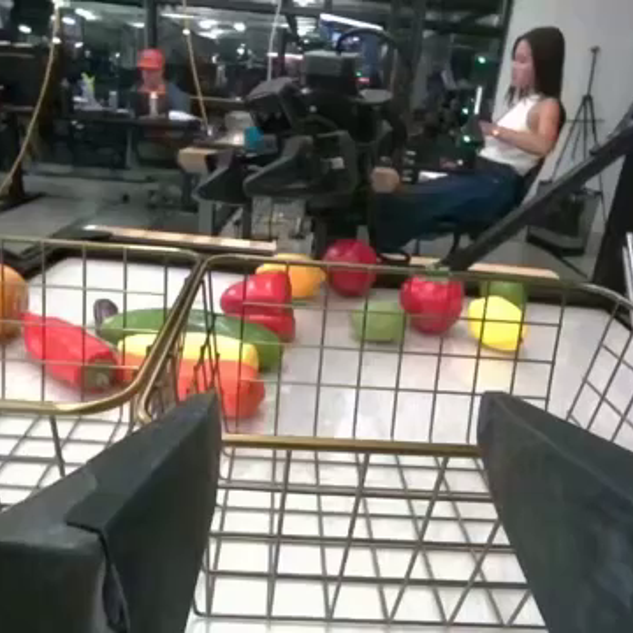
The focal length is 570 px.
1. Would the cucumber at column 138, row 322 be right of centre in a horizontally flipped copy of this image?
Yes
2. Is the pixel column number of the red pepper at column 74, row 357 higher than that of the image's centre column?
No
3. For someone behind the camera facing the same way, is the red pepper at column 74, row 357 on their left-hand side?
Yes
